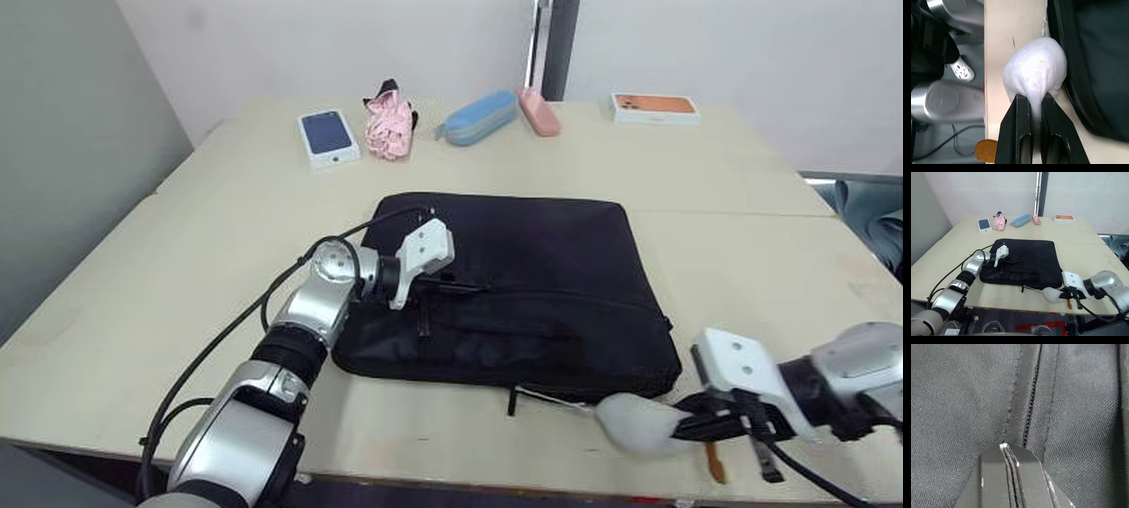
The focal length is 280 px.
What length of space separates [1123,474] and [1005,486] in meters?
0.04

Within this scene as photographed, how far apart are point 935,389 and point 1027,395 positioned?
0.04m

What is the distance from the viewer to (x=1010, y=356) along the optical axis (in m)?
0.13

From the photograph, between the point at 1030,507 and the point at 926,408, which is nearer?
the point at 1030,507

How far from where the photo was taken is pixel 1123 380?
0.12 m

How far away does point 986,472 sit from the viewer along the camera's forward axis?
73mm

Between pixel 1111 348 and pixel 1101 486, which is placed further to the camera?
pixel 1111 348

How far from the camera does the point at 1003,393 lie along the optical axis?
0.383 feet

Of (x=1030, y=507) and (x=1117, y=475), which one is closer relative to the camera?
(x=1030, y=507)

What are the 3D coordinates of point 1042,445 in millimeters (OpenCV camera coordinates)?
(8, 7, 103)

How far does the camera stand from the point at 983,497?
0.07 meters

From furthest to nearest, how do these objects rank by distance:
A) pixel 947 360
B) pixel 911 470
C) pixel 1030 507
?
1. pixel 947 360
2. pixel 911 470
3. pixel 1030 507

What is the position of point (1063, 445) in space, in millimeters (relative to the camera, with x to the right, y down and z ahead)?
(15, 7, 104)

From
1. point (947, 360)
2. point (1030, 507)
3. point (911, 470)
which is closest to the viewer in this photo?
point (1030, 507)

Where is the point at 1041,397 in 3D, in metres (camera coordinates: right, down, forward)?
(0.008, -0.011, 0.115)

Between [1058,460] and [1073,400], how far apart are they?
0.03 m

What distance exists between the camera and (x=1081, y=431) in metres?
0.11

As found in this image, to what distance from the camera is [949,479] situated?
93 millimetres

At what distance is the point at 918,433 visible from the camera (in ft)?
0.34

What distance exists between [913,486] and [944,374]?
2.12 inches

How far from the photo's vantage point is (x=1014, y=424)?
107mm

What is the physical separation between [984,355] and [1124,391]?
62 mm
